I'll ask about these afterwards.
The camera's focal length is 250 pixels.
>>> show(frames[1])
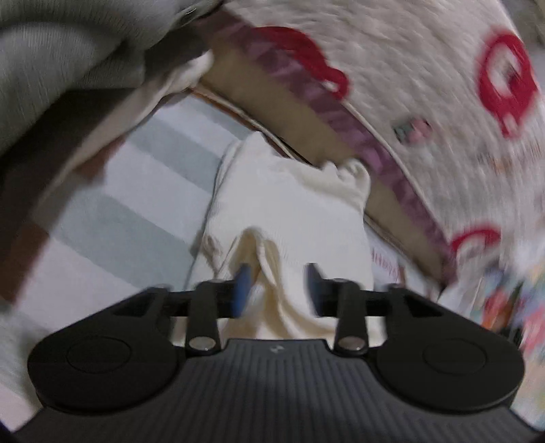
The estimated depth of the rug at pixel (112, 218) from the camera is 188 mm.
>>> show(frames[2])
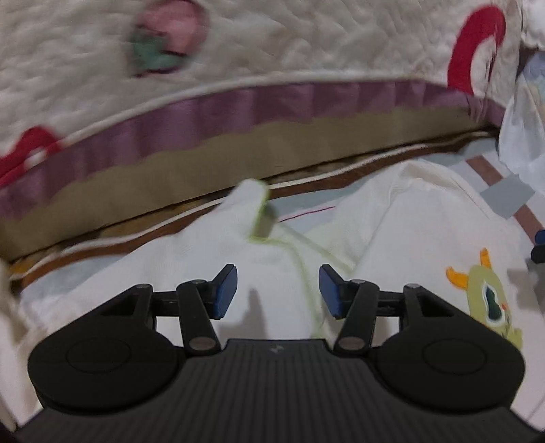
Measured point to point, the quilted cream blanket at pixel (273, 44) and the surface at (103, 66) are 155 mm apart.
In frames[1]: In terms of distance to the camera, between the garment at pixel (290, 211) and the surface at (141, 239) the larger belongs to the garment at pixel (290, 211).
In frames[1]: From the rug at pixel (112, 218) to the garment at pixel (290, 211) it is 215 mm.
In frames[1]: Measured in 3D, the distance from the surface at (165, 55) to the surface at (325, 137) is 316 mm.
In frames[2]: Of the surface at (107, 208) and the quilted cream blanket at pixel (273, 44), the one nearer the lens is the quilted cream blanket at pixel (273, 44).
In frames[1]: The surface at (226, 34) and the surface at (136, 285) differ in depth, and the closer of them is the surface at (136, 285).
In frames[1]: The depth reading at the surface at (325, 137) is 447 mm.
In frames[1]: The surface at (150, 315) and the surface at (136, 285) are 132 mm apart.
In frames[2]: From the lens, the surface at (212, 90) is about 215 mm away.
